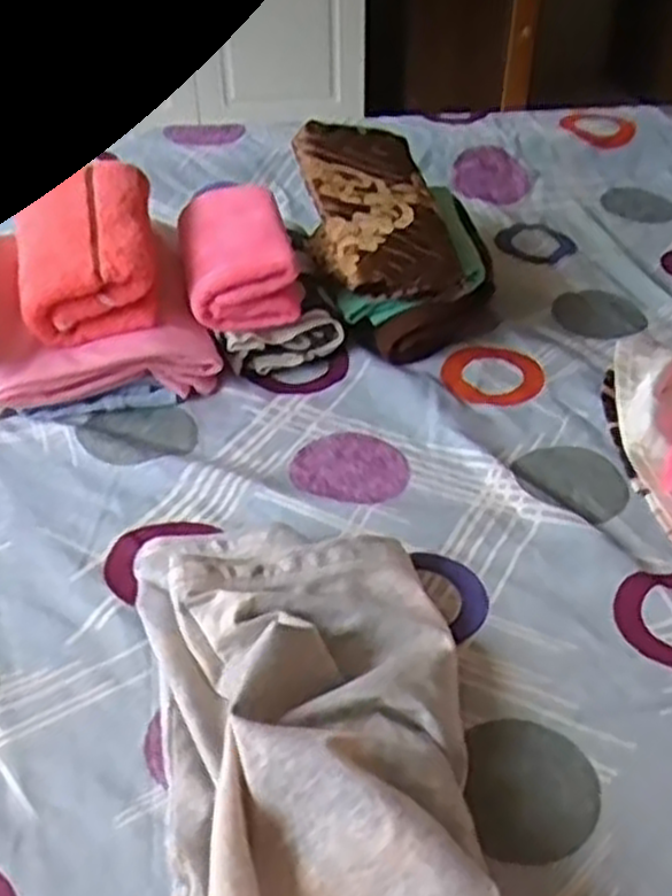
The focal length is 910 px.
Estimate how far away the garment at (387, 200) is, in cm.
86.6
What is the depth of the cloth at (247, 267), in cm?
83.3
